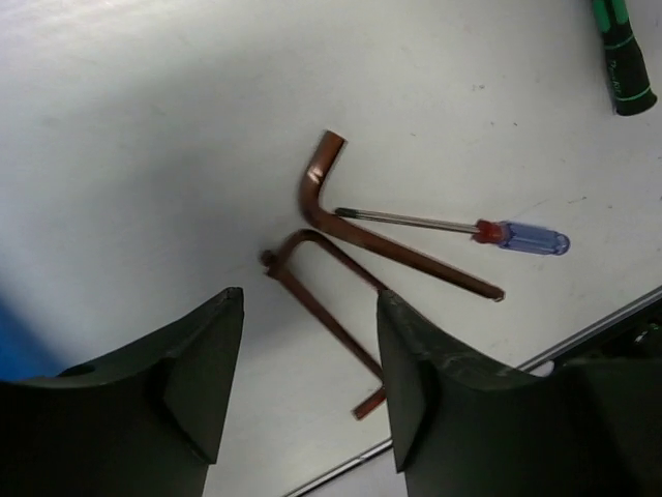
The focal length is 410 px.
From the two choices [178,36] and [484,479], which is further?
[178,36]

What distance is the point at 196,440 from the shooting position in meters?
0.098

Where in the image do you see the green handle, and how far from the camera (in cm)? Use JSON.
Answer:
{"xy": [621, 57], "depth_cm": 22.3}

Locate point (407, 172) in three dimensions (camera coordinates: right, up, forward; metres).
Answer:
(0.046, 0.044, 0.223)

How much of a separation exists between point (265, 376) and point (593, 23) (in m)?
0.277

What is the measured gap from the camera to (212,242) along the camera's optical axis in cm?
20.3

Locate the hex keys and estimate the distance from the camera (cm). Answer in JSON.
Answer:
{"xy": [388, 245], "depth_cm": 23.5}

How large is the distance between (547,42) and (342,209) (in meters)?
0.142

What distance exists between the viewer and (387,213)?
23.2 cm

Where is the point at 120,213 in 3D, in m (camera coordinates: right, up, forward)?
(-0.091, 0.017, 0.182)

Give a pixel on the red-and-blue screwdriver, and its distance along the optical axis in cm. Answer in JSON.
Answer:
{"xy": [517, 236], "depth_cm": 25.9}

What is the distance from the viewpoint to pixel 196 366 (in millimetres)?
98

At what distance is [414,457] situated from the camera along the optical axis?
87mm

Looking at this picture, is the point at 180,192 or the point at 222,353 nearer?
the point at 222,353

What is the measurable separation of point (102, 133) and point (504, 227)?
22.9 centimetres

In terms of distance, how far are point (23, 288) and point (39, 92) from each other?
0.285ft

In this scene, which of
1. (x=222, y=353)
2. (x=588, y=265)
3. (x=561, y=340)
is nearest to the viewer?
(x=222, y=353)

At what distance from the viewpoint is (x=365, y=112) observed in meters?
0.199

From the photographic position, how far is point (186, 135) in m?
0.176

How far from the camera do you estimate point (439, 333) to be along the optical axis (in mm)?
98
